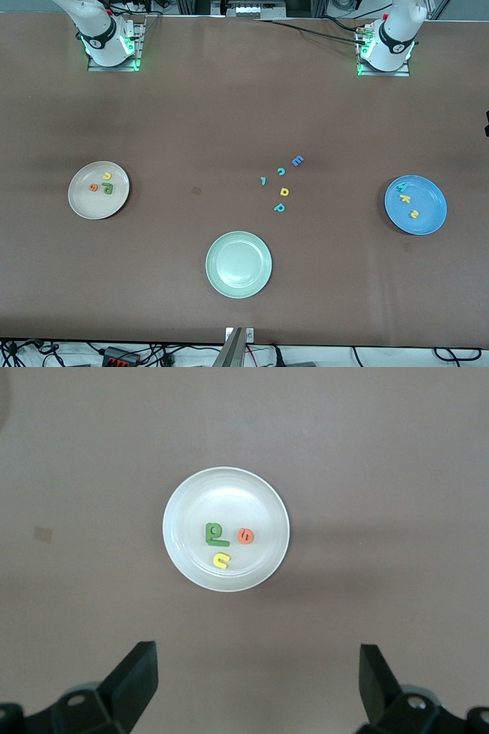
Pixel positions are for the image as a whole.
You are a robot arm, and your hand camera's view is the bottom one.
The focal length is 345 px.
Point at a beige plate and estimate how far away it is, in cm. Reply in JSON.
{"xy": [227, 528], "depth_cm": 55.8}
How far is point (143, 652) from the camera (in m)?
0.136
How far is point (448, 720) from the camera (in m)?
0.103
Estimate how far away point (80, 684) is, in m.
0.608
